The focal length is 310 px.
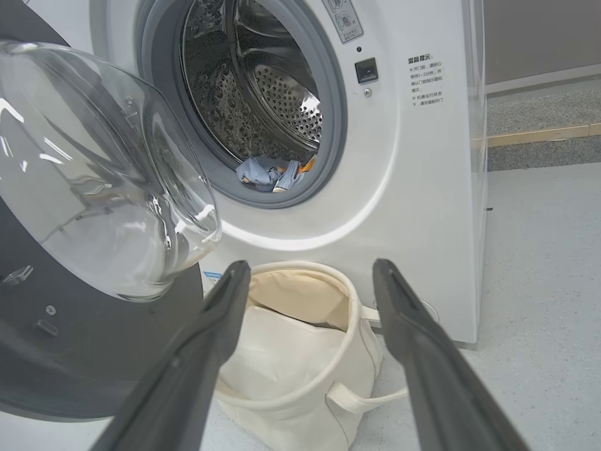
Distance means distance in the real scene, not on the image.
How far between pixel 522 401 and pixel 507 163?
2.277 feet

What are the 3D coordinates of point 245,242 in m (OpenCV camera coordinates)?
(-0.107, 0.033, 0.605)

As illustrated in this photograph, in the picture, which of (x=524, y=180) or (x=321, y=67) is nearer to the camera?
(x=321, y=67)

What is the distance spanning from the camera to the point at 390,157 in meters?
0.372

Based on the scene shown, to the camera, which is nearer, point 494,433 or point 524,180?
point 494,433

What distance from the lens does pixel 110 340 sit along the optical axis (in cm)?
26.4

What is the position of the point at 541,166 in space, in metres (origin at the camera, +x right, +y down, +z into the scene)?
(0.706, -0.171, 0.857)

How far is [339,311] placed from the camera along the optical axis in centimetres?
54.0

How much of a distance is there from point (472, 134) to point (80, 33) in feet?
1.824

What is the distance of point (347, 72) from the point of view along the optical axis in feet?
1.125

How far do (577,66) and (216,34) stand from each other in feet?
3.662

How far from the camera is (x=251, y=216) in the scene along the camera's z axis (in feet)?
1.905

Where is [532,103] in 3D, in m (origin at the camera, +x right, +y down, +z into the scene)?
(0.734, -0.386, 0.925)

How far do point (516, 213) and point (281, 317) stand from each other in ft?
2.086

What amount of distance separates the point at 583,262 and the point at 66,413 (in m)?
0.829

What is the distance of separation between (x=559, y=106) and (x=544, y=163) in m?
0.191

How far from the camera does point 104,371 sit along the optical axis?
0.246 m

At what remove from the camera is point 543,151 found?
0.832 metres

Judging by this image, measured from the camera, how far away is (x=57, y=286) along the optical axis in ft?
0.774

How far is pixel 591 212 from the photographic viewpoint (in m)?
0.672

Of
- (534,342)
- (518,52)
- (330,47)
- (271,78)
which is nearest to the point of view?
(330,47)

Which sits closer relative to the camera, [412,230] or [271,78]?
[412,230]

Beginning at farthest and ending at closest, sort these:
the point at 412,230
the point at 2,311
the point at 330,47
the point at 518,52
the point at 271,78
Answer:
1. the point at 518,52
2. the point at 271,78
3. the point at 412,230
4. the point at 330,47
5. the point at 2,311
